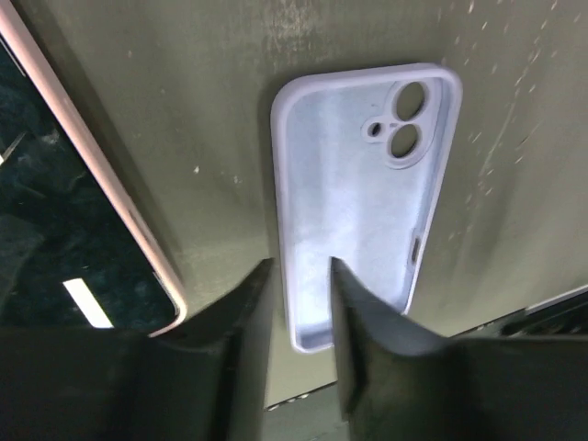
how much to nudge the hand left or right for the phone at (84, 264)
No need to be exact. 0.08 m left.
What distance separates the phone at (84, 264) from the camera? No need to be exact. 0.13 m.
